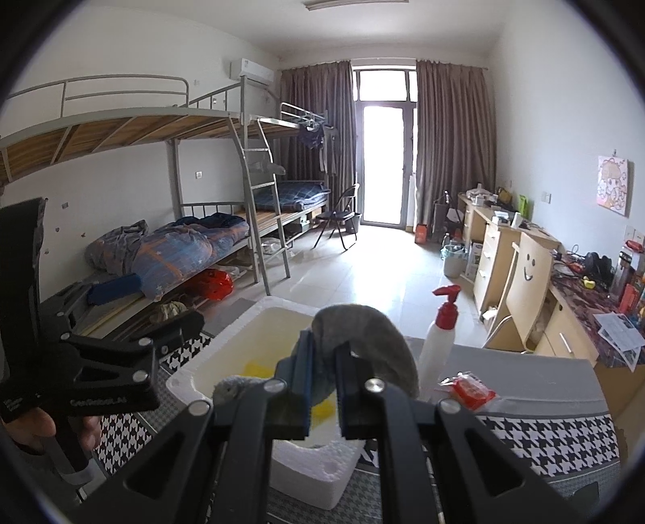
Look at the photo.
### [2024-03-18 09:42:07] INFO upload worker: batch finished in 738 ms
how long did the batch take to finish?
738 ms

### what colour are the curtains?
greyish brown

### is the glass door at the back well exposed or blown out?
it's blown out, with bright daylight turning the glass almost pure white.

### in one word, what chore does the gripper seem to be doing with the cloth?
cleaning

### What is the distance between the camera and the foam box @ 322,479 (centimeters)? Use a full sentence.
The z-distance from the camera to the foam box @ 322,479 is 11 cm.

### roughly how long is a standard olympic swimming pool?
it's 50 metres long.

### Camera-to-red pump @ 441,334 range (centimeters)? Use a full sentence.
From where the picture was taken, the red pump @ 441,334 is about 26 cm away.

